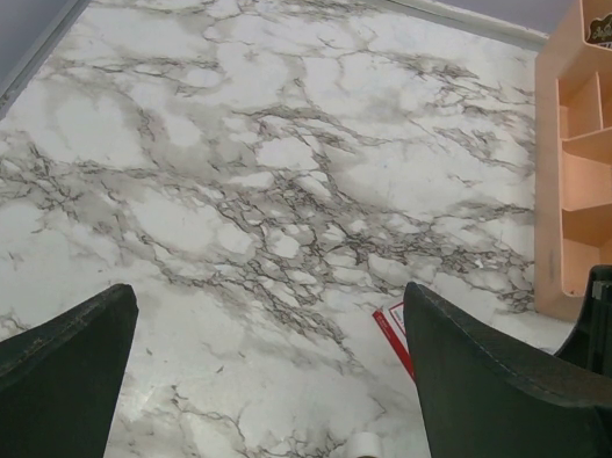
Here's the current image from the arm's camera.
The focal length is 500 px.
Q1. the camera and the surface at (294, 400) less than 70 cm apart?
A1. Yes.

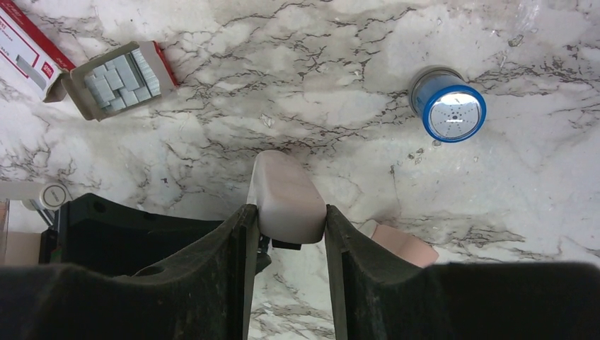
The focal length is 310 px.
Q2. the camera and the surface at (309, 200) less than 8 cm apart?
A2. No.

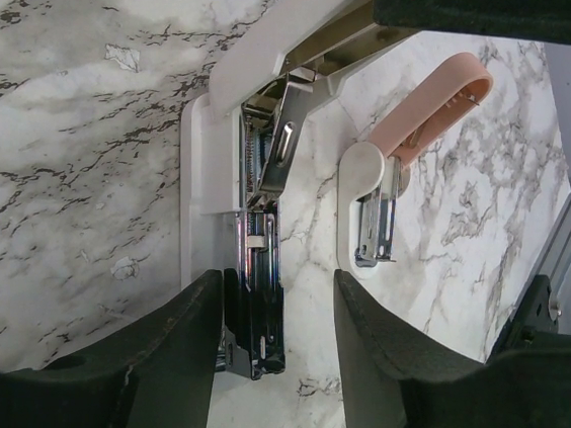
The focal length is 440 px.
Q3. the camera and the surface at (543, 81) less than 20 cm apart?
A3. No.

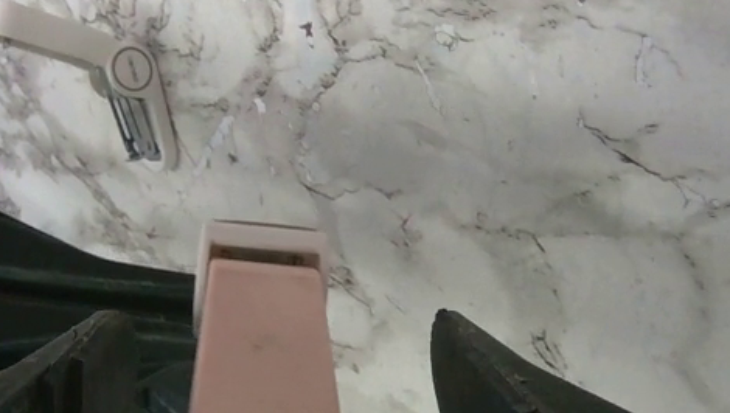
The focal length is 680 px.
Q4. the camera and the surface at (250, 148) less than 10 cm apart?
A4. No.

